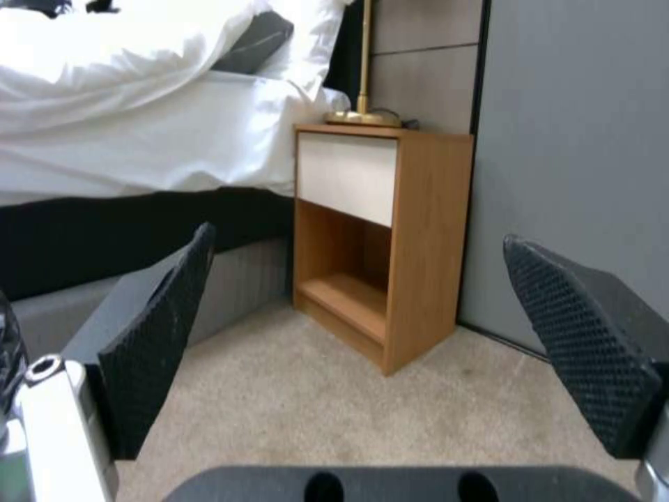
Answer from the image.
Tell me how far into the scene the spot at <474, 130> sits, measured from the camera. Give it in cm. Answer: Around 91.8cm
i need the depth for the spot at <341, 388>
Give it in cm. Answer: Around 75.6cm
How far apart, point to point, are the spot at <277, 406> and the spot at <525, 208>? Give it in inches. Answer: Around 27.8in
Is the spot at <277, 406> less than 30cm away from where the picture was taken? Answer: Nope
